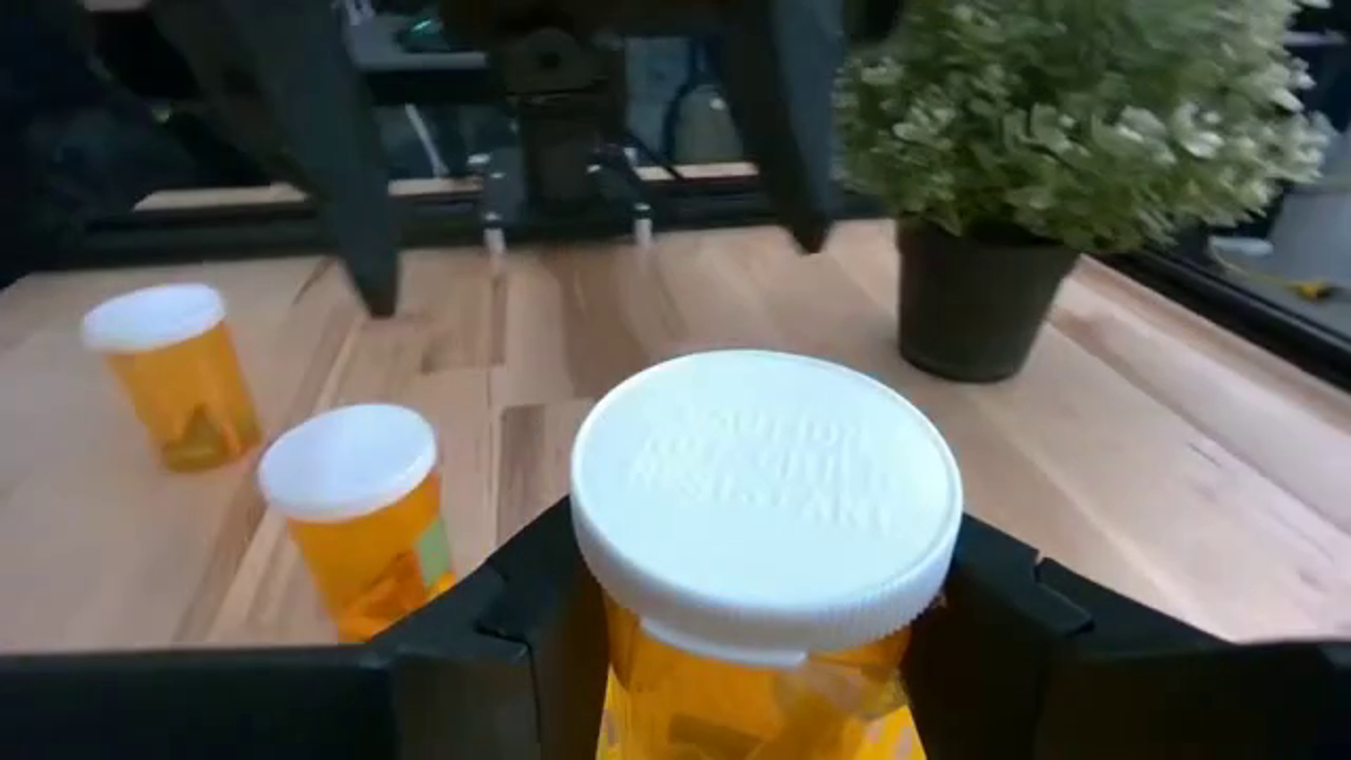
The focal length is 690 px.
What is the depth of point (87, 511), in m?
0.26
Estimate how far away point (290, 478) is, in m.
0.18
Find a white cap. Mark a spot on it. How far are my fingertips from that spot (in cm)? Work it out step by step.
Where the fingertips would meet: pixel (754, 498), depth ≈ 10.9 cm
White cap: pixel (767, 482), depth ≈ 7.4 cm
Forward = object depth − fingertip depth = 7.4 − 10.9 = -3.5 cm
Right of the fingertips ≈ -0.2 cm
Down from the fingertips ≈ -0.8 cm
Total distance = √(forward² + right² + down²) = √((-3.5)² + (-0.2)² + (-0.8)²) = 3.6 cm
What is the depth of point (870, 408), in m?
0.09
